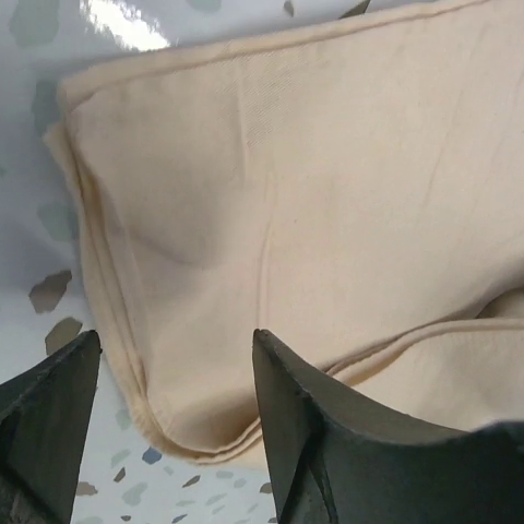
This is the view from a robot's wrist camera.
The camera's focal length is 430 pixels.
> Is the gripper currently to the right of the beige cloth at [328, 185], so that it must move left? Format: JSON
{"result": false}
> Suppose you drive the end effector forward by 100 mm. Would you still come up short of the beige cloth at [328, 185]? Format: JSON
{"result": false}
